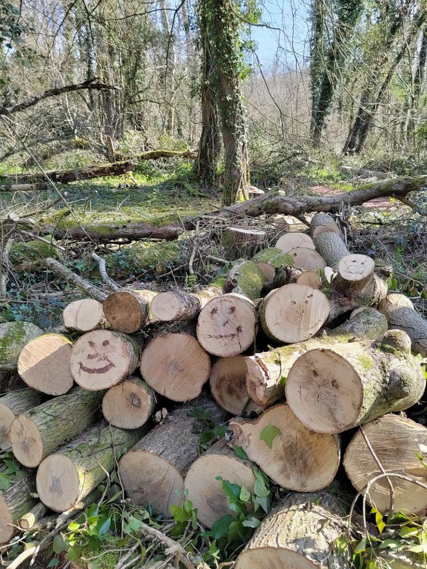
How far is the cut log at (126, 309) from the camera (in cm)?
220.3
